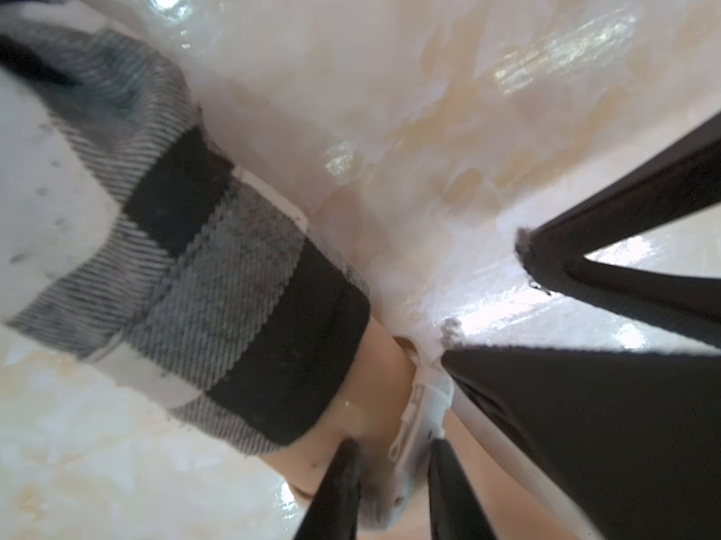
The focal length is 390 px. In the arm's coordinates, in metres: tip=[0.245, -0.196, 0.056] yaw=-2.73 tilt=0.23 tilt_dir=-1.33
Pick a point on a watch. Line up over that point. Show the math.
Watch: pixel (416, 421)
Spot straight below the gripper: (399, 446)
Offset right in the picture ~ 0.005 m
Offset up in the picture ~ 0.003 m
Picture right, in the arm's axes = (cos(yaw), sin(yaw)) = (cos(-2.73), sin(-2.73)) = (-0.916, -0.400)
Picture up, in the arm's axes = (-sin(yaw), cos(yaw)) = (0.400, -0.916)
Move = offset right * picture right + offset up * picture up = 0.005 * (-0.916, -0.400) + 0.003 * (0.400, -0.916) = (-0.003, -0.005) m
Target = tip + move = (0.245, -0.196) + (-0.003, -0.005) = (0.242, -0.201) m
Length of the move = sqrt((-0.003)**2 + (-0.005)**2) = 0.006 m
Lined up before moving (within 0.02 m)? 0.006 < 0.02, so yes
